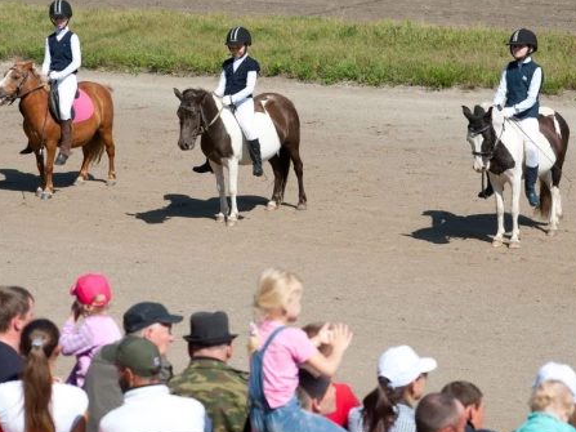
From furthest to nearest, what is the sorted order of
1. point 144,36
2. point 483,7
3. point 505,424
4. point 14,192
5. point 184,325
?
point 483,7 > point 144,36 > point 14,192 > point 184,325 > point 505,424

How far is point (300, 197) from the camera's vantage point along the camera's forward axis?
117ft

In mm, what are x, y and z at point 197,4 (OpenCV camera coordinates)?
(-2416, -5660, 67001)

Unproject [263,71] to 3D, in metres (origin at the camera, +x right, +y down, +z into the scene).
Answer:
(-0.48, -2.81, 48.73)

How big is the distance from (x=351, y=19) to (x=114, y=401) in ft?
153

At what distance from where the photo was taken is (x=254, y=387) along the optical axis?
1310 centimetres

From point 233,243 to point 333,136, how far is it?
10.4 meters

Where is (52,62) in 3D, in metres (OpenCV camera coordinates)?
(-3.49, -2.27, 37.03)

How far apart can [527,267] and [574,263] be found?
0.67m

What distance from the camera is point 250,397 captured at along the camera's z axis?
519 inches

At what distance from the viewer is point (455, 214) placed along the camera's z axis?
3504cm

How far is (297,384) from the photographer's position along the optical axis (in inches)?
521

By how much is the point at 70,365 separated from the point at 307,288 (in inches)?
207

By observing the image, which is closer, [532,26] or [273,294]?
[273,294]

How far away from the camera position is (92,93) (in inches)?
1527

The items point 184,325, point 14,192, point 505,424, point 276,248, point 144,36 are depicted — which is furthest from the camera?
point 144,36

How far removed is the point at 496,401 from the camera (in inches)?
857

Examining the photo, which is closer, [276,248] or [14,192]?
[276,248]

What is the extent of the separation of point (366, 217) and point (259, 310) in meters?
20.5

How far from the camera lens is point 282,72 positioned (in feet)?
160

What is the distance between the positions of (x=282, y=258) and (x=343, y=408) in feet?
53.7

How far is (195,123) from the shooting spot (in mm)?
33054
